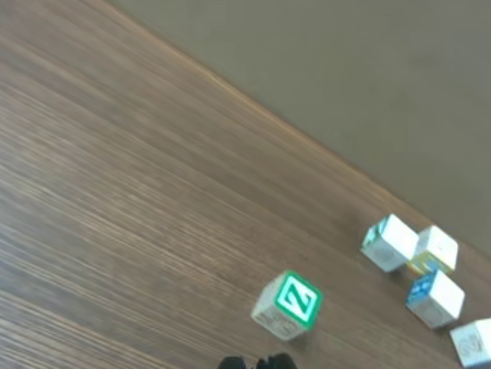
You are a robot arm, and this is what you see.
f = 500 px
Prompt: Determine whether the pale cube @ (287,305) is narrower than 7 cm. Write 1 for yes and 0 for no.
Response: 1

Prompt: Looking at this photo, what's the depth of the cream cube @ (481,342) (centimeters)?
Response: Close to 38.7 cm.

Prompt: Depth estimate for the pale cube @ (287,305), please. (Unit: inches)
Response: Roughly 12.4 in.

